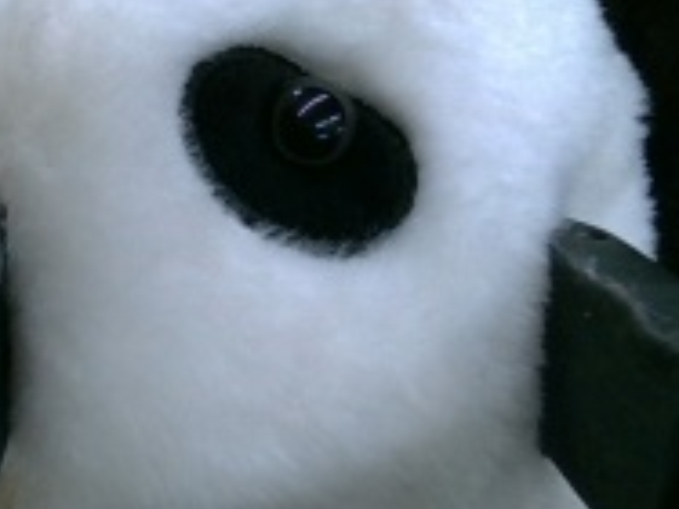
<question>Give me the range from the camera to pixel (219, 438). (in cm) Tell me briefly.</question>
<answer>From the viewpoint of this photo, pixel (219, 438) is 8.6 cm away.</answer>
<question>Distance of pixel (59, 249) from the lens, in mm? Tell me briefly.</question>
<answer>In camera coordinates, pixel (59, 249) has a depth of 82 mm.</answer>
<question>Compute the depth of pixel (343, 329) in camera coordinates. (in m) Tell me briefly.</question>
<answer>The depth of pixel (343, 329) is 0.090 m.</answer>
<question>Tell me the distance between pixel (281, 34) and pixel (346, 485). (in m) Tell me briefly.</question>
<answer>As the crow flies, pixel (281, 34) to pixel (346, 485) is 0.053 m.</answer>
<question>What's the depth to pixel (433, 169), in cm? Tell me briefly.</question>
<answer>Along the camera's viewing axis, pixel (433, 169) is 9.2 cm out.</answer>
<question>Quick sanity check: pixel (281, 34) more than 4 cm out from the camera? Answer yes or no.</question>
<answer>Yes.</answer>
